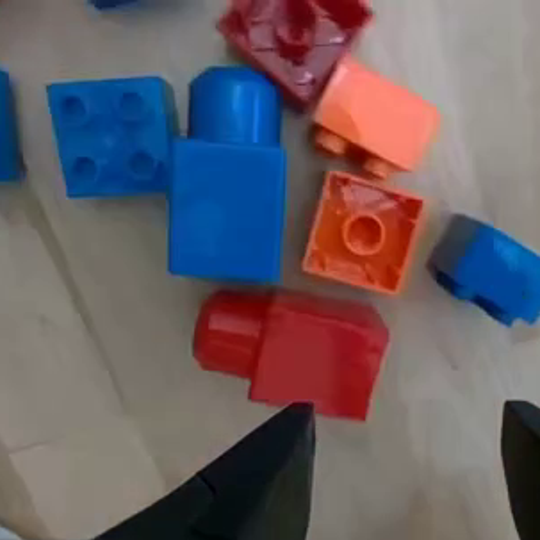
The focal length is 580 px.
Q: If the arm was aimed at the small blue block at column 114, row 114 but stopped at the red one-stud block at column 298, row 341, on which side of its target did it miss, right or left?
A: Right.
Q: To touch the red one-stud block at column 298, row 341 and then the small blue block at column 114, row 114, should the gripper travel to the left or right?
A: Left.
